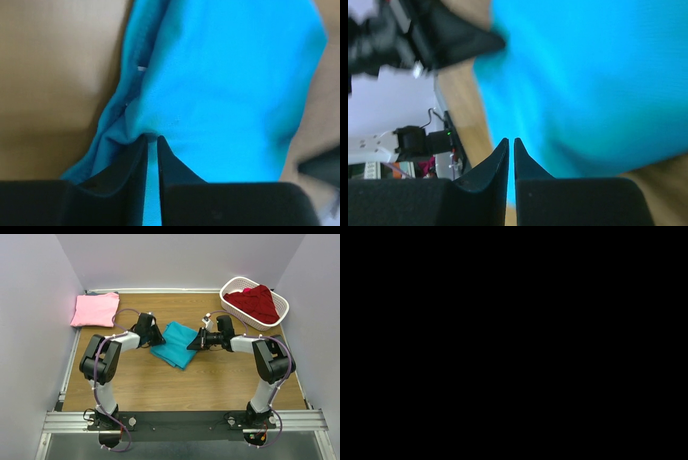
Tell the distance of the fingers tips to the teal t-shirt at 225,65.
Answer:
approx. 3 inches
